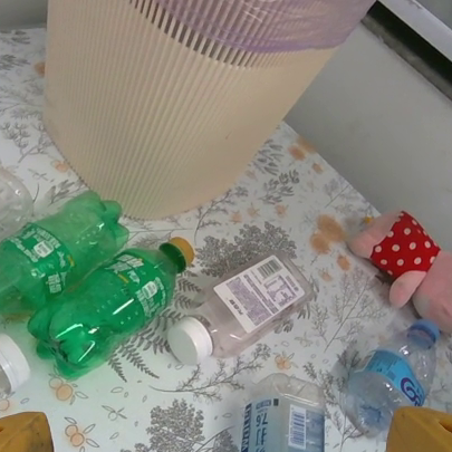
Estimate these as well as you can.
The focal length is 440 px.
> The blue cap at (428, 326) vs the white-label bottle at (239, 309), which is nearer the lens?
Closer: the white-label bottle
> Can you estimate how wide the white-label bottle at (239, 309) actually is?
Looks like 6.3 cm.
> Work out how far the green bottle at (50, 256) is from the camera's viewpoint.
Close to 32.9 cm.
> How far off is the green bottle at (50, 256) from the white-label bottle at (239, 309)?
Roughly 16.8 cm in a straight line.
